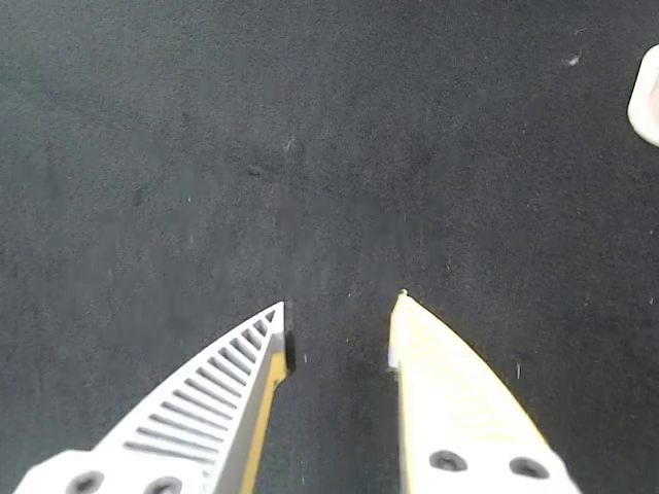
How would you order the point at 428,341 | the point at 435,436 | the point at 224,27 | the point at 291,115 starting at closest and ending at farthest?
the point at 435,436, the point at 428,341, the point at 291,115, the point at 224,27

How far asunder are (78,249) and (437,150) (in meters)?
0.164

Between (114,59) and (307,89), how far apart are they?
0.103 metres

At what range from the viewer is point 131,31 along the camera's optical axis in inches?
10.03

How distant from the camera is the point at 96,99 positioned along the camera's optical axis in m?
0.231

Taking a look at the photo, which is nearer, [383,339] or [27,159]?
[383,339]

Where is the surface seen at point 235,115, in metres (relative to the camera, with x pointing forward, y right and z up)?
(0.228, -0.046, 0.064)

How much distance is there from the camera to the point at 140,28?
0.256m

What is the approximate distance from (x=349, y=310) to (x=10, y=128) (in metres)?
0.183

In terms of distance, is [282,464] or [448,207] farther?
[448,207]

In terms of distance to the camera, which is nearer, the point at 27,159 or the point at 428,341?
the point at 428,341

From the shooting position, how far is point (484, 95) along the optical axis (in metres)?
0.239

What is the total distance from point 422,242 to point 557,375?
0.071m

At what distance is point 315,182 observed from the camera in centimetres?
21.0

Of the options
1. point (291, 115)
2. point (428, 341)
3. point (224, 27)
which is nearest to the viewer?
point (428, 341)

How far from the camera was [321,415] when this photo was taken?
0.538 ft

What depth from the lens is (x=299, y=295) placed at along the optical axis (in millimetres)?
184

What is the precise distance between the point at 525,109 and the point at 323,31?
0.381 ft

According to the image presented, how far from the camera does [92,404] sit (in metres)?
0.164

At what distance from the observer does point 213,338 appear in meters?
0.176

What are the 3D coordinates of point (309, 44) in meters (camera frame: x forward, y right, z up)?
(0.254, -0.011, 0.110)

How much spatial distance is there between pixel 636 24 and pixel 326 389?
10.84 inches

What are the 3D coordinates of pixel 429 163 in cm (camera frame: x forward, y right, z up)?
(21.7, 4.7, 3.9)
